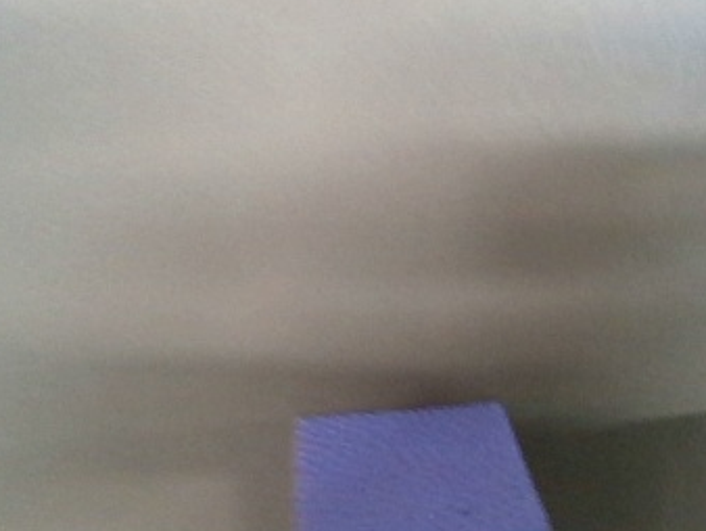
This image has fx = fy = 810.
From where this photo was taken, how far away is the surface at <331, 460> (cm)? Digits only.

21

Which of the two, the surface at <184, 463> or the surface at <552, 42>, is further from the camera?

surface at <184, 463>

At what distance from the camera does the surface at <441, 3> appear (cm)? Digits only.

20

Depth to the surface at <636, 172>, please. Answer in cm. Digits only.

21

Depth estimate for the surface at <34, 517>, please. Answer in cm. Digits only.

24

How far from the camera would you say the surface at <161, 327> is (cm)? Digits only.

22

